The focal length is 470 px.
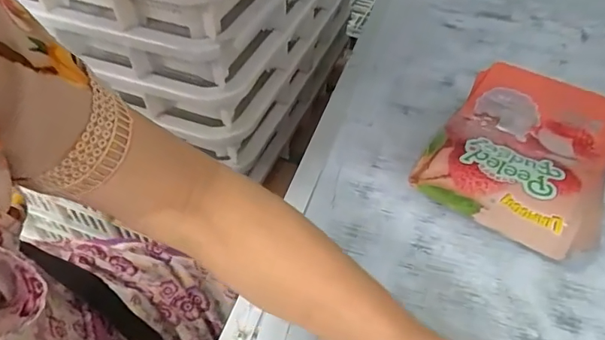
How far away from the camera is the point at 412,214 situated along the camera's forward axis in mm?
464

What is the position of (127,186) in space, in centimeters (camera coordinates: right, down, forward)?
(-10.9, 1.1, 29.4)

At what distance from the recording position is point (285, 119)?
27.99 inches

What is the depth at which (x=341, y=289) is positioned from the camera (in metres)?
0.280

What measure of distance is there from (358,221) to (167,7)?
28.7 centimetres

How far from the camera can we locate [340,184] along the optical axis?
49.4cm

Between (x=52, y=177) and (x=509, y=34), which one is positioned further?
(x=509, y=34)

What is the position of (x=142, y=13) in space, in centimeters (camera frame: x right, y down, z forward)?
(-16.9, -16.5, 49.7)

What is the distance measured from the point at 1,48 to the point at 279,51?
1.454ft

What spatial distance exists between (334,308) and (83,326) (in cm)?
23.0

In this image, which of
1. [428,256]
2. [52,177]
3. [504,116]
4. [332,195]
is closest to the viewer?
[52,177]

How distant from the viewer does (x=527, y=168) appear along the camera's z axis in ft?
1.528

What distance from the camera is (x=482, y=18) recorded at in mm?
717

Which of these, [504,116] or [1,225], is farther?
[504,116]

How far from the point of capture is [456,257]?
428 millimetres

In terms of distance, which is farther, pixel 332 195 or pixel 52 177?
pixel 332 195

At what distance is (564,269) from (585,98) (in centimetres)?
24.3

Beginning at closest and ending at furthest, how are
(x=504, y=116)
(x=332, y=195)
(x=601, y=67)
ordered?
(x=332, y=195) < (x=504, y=116) < (x=601, y=67)

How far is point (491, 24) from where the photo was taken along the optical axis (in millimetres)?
714

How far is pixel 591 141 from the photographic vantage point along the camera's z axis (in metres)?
0.511

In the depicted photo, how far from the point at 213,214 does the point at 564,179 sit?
35.0 cm

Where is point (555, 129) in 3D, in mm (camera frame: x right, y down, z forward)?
(290, -47, 526)

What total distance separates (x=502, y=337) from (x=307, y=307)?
19.2 cm
